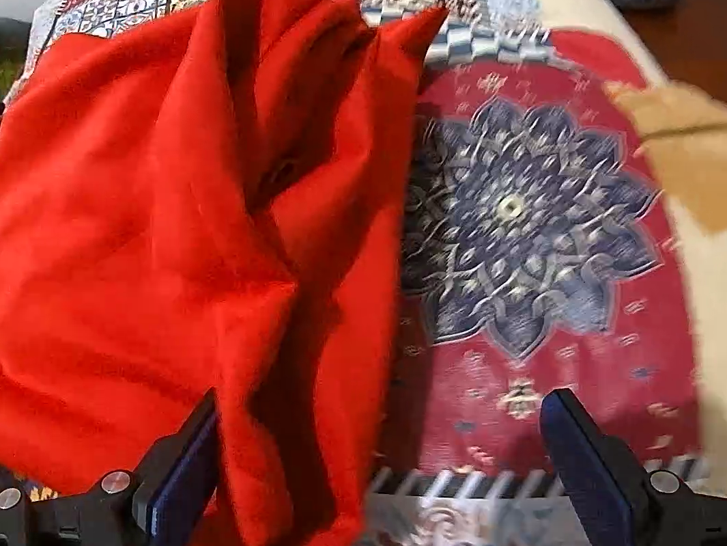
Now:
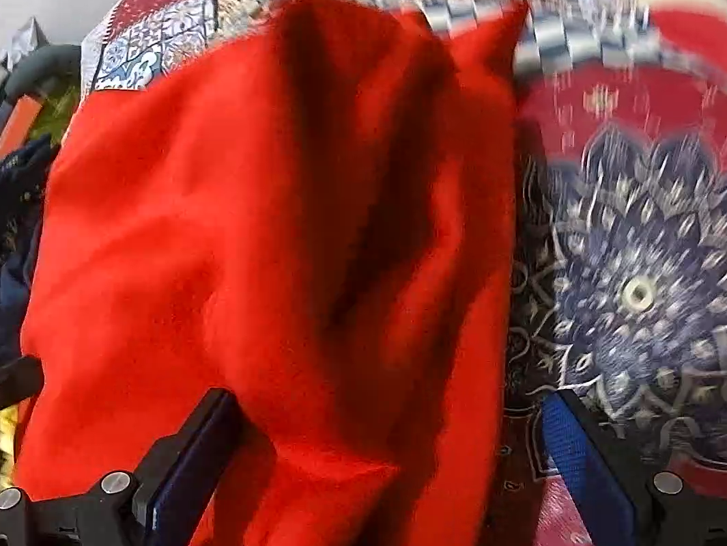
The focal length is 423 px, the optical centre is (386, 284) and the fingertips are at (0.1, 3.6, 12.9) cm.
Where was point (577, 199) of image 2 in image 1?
[466, 145]
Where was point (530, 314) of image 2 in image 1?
[424, 224]
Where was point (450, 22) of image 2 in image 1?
[379, 22]
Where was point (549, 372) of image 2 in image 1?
[440, 264]
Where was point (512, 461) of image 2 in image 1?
[411, 330]
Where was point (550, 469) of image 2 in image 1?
[443, 336]
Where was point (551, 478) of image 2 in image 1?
[445, 343]
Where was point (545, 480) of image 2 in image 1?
[440, 345]
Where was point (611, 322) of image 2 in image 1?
[489, 226]
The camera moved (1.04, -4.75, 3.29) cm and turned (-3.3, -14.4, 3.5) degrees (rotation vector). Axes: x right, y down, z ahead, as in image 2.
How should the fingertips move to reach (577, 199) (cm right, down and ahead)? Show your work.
Same point in image 1: (466, 145)
Lens distortion: large, but it mostly cancels out here
With the camera's turn undone = (466, 145) rotated by (3.3, 14.4, -3.5) degrees = (577, 96)
Disparity in y = 96 - 199 = -103 px
Pixels from centre = 96 - 284 = -188 px
Depth = (focal length * move down - pixels from centre * move ahead) / disparity = (423 * (-4.75) - (-188) * 3.29) / (-103) = (-2009.25 - (-618.52)) / (-103) = -1390.73 / (-103) = 13.5 cm
Right of the camera: about 6.7 cm
Down from the camera: about -3.0 cm
Offset = (right, down, depth) - fingertips = (6.7, -3.0, 13.5) - (0.1, 3.6, 12.9) = (6.6, -6.6, 0.6) cm
Between the fingers? no
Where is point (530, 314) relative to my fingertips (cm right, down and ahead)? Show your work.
Same point in image 1: (424, 224)
Lens distortion: small
With the camera's turn undone = (424, 224) rotated by (3.3, 14.4, -3.5) degrees = (532, 189)
Disparity in y = 189 - 314 = -125 px
Pixels from centre = 189 - 284 = -95 px
Depth = (focal length * move down - pixels from centre * move ahead) / disparity = (423 * (-4.75) - (-95) * 3.29) / (-125) = (-2009.25 - (-312.55)) / (-125) = -1696.7 / (-125) = 13.6 cm
Right of the camera: about 4.8 cm
Down from the camera: about 1.0 cm
Offset = (right, down, depth) - fingertips = (4.8, 1.0, 13.6) - (0.1, 3.6, 12.9) = (4.7, -2.6, 0.7) cm
Between the fingers? no
